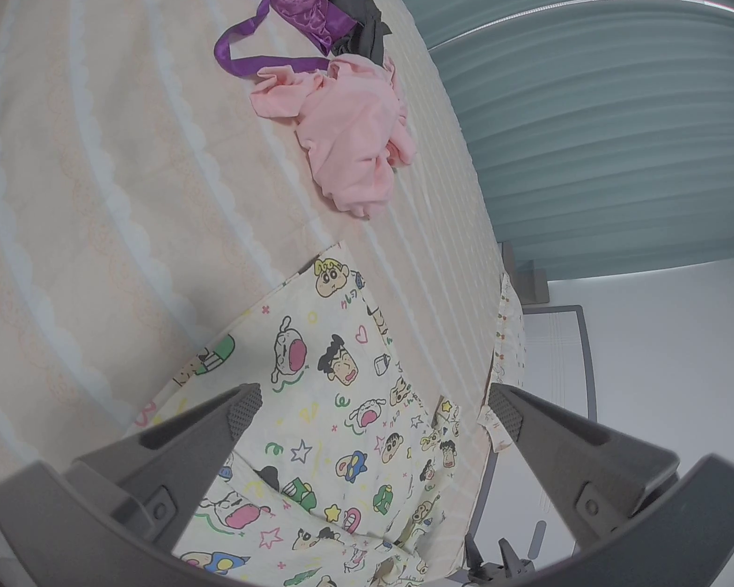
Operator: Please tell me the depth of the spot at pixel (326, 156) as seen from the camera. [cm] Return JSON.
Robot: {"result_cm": 22.2}
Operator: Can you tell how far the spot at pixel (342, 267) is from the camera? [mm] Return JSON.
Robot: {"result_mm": 262}
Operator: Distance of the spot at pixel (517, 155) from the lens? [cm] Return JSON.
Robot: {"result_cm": 108.0}
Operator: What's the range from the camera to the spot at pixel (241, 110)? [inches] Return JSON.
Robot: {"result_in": 6.9}
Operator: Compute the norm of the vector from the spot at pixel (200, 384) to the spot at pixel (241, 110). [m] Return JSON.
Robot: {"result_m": 0.236}
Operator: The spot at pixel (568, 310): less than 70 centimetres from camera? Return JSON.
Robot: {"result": false}
